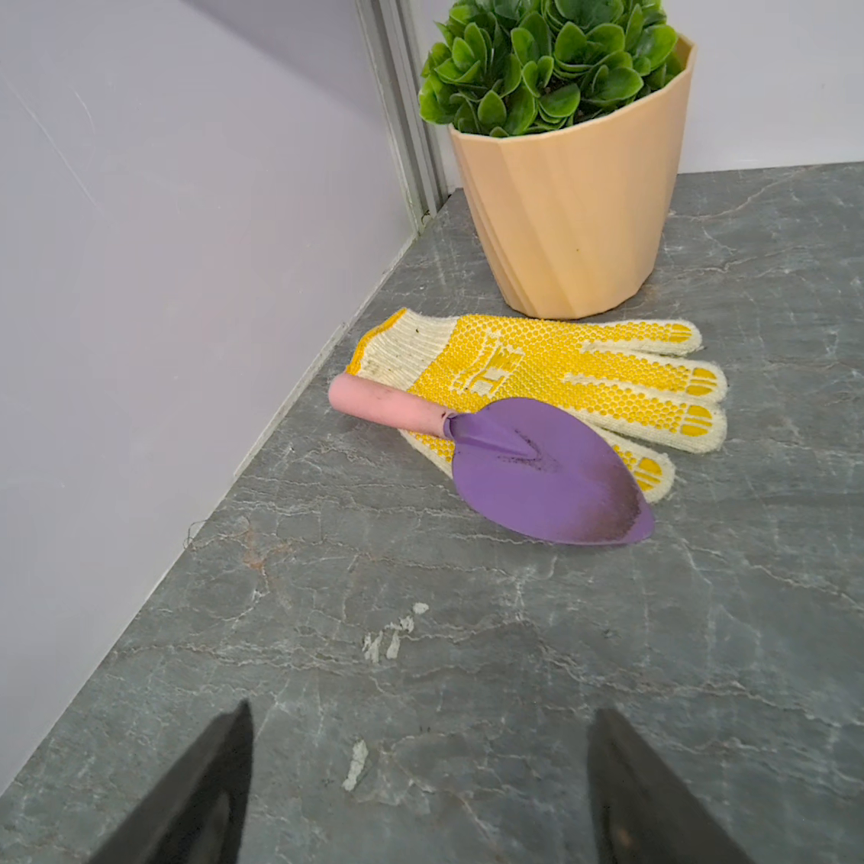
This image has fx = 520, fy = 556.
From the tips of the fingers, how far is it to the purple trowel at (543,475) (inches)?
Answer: About 7.1 in straight-line.
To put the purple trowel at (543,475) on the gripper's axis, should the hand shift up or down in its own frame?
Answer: Move the gripper down.
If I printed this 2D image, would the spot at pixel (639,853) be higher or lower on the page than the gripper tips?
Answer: The spot at pixel (639,853) is lower in the 2D image.
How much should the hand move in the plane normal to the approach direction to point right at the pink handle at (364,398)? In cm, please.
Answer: Move 2.3 cm to the left and 3.3 cm down.
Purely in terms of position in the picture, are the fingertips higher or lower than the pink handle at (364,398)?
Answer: In the picture, the fingertips appear lower than the pink handle at (364,398).
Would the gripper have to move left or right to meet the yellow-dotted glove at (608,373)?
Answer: Right, I think.
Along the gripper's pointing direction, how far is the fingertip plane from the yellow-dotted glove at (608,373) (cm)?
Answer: About 22.8 cm, forward only.
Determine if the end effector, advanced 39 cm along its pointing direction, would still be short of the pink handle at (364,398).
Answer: No.
